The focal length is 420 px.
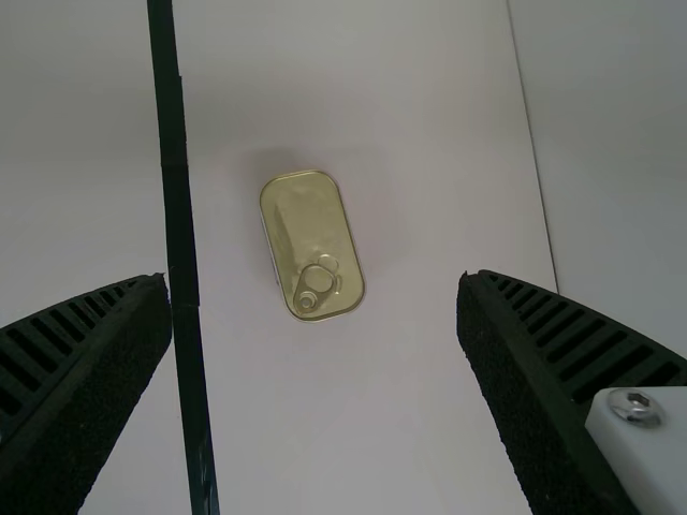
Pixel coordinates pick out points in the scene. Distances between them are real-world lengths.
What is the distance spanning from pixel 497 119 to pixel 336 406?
0.935 feet

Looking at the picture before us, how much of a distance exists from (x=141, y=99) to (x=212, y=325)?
0.586 feet

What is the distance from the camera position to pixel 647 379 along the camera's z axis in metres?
0.071

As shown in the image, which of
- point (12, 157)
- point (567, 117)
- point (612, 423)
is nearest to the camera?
point (612, 423)

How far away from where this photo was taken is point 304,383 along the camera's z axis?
31.5 cm

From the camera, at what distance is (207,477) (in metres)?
0.292

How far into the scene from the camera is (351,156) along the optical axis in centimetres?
34.6

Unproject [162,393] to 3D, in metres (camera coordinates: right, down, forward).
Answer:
(-0.127, 0.095, 0.293)

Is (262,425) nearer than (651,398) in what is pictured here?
No

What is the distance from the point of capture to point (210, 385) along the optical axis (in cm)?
30.0

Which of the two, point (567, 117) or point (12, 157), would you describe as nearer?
point (12, 157)

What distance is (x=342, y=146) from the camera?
0.345m

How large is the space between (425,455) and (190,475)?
0.174 m

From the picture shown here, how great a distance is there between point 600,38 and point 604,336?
0.321 meters

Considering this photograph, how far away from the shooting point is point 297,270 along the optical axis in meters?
0.279

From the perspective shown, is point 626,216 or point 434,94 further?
point 434,94

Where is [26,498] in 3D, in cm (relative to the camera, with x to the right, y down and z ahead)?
(-4.7, 3.6, 6.2)

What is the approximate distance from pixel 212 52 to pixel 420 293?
0.835 ft

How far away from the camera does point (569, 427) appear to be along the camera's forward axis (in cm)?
6.4

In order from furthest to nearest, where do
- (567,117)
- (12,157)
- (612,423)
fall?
(567,117) > (12,157) > (612,423)

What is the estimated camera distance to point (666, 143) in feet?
0.891

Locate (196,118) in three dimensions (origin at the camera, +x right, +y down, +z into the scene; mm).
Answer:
(-113, -106, 323)

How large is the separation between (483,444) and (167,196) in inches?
12.36
